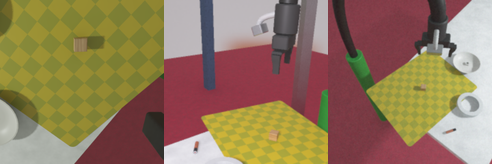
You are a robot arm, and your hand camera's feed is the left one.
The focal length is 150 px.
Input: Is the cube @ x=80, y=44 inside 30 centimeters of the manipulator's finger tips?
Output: yes
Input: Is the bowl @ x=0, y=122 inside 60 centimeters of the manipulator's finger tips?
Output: yes
